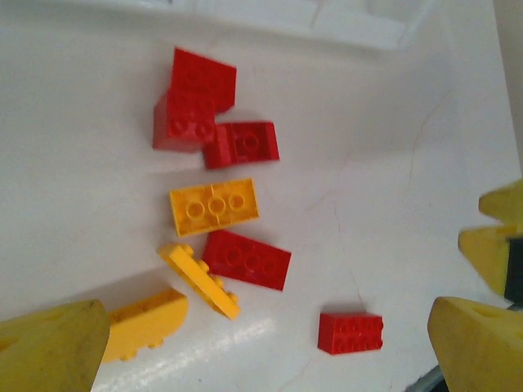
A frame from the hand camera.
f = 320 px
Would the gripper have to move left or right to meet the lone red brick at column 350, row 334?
right
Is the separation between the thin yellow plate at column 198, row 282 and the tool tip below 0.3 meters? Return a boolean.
True
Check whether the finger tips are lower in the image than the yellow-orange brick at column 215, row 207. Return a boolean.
True
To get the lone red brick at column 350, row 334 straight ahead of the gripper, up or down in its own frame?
down
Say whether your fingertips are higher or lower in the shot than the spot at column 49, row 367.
Higher
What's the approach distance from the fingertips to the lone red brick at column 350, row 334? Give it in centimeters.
13.5
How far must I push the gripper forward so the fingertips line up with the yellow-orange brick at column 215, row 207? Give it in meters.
0.132
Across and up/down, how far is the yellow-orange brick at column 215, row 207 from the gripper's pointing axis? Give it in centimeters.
3.5 to the left, 3.4 down
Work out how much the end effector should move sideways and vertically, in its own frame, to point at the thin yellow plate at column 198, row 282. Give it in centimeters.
4.2 to the left, 6.7 down
